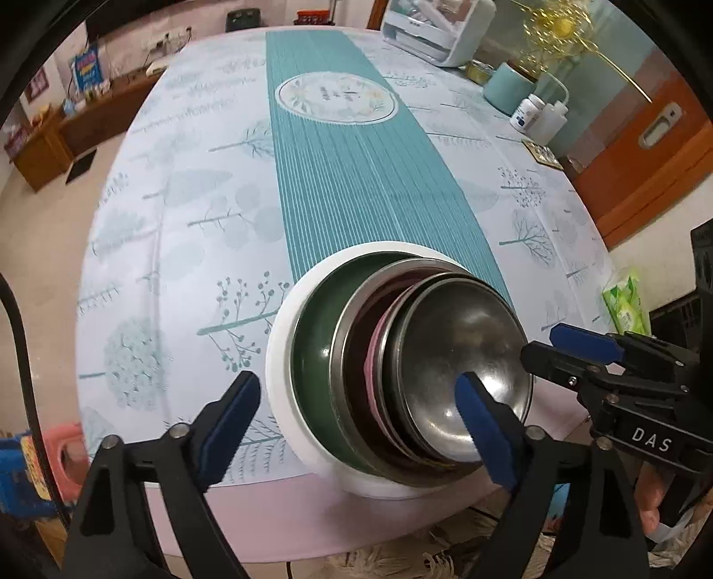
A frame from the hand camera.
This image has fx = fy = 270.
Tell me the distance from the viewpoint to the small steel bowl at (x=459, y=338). Approximately 0.155 metres.
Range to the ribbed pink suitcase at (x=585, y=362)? Not in frame.
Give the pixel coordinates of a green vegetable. Not found.
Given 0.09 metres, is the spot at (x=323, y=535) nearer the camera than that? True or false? False.
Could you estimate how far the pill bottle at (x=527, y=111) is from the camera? Approximately 0.400 metres.
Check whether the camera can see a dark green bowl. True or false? True.
